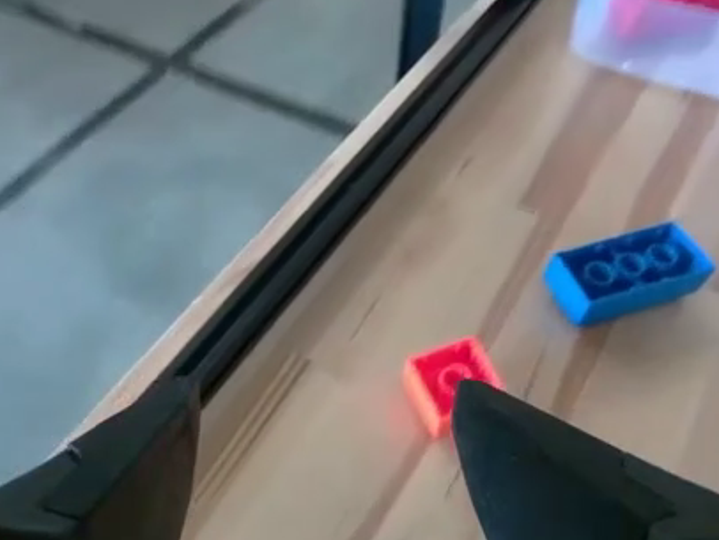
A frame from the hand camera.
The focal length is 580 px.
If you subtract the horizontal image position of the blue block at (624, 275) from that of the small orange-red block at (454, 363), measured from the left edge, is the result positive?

no

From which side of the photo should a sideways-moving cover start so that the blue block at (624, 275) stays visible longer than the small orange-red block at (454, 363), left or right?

left

